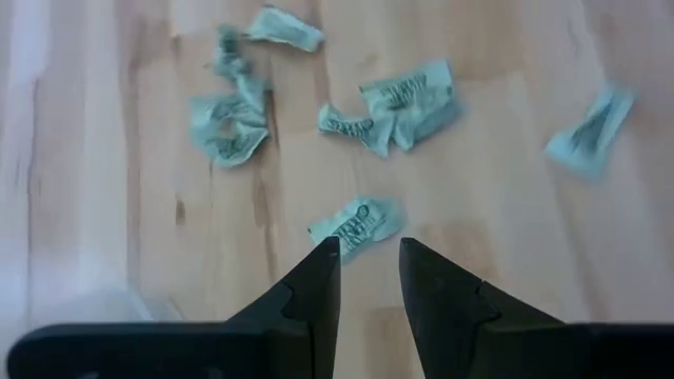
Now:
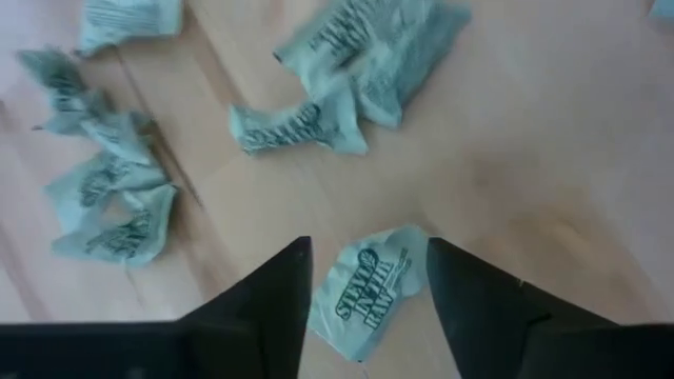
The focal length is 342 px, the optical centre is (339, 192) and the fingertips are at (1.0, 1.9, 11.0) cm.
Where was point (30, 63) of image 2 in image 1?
[220, 31]
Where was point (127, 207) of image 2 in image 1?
[236, 130]
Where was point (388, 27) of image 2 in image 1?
[424, 101]
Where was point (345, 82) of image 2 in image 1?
[392, 117]
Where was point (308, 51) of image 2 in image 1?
[378, 93]
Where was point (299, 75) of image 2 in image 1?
[369, 103]
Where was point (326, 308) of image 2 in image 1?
[327, 231]
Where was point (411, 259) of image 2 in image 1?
[386, 220]
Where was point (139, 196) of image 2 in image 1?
[245, 127]
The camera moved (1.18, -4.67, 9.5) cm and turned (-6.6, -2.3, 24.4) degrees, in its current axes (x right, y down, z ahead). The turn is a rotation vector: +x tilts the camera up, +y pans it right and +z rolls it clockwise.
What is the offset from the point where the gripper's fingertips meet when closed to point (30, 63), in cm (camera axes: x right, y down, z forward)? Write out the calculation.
In image 1: (220, 31)
Lens distortion: small
With the camera's turn undone = (220, 31) rotated by (6.6, 2.3, -24.4) degrees = (163, 49)
Parallax in x = 163 - 30 = 133 px
Pixels from centre = 163 - 339 = -176 px
Depth = (focal length · move right - pixels from centre · move ahead) / parallax = (342 · 1.18 - (-176) · 9.5) / 133 = (403.56 - (-1672)) / 133 = 2075.56 / 133 = 15.6 cm
Right of the camera ≈ -14.3 cm
Down from the camera ≈ -6.0 cm
Offset = (right, down, depth) - fingertips = (-14.3, -6.0, 15.6) - (1.0, 1.9, 11.0) = (-15.3, -7.9, 4.6) cm
Between the fingers? no
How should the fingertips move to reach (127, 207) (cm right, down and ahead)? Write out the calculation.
In image 1: (236, 130)
Lens distortion: small
With the camera's turn undone = (236, 130) rotated by (6.6, 2.3, -24.4) degrees = (224, 137)
Parallax in x = 224 - 127 = 97 px
Pixels from centre = 224 - 339 = -115 px
Depth = (focal length · move right - pixels from centre · move ahead) / parallax = (342 · 1.18 - (-115) · 9.5) / 97 = (403.56 - (-1092.5)) / 97 = 1496.06 / 97 = 15.4 cm
Right of the camera = (x - centre x) · depth / focal length = (127 - 339) · 15.4 / 342 = -9.5 cm
Down from the camera = (y - centre y) · depth / focal length = (207 - 192) · 15.4 / 342 = 0.7 cm
Offset = (right, down, depth) - fingertips = (-9.5, 0.7, 15.4) - (1.0, 1.9, 11.0) = (-10.5, -1.2, 4.4) cm
Between the fingers? no
